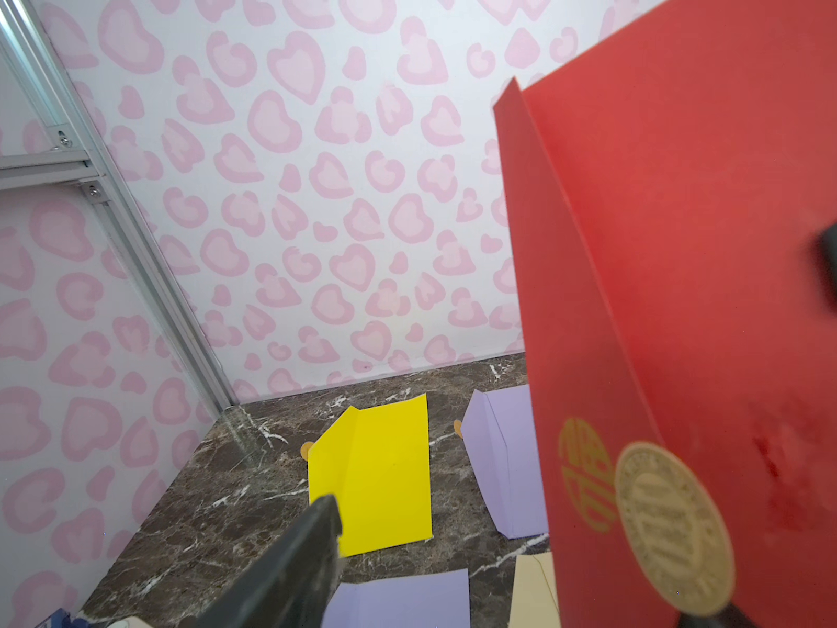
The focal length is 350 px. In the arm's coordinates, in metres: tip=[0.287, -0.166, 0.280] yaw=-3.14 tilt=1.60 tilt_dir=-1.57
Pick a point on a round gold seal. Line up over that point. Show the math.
Round gold seal: at (674, 527)
Going straight down, the gripper lands: below the image
Gap right in the image ≈ 0.040 m
Gap up in the image ≈ -0.021 m (measured parallel to the ground, though from here the point appears above the landing spot)
Image right, in the arm's axes = (cos(yaw), sin(yaw)) = (cos(-3.14), sin(-3.14)) = (-1.000, -0.002)
Image up, in the arm's axes = (-sin(yaw), cos(yaw)) = (0.002, -1.000)
Move = gap right × image right + gap up × image up = 0.040 × (-1.000, -0.002) + (-0.021) × (0.002, -1.000) = (-0.040, 0.021) m
Goal = tip + move = (0.287, -0.166) + (-0.040, 0.021) = (0.247, -0.145) m
Length of the move = √((-0.040)² + 0.021²) = 0.045 m
Lined up to begin with (within 0.02 m)? 0.045 ≥ 0.02, so no
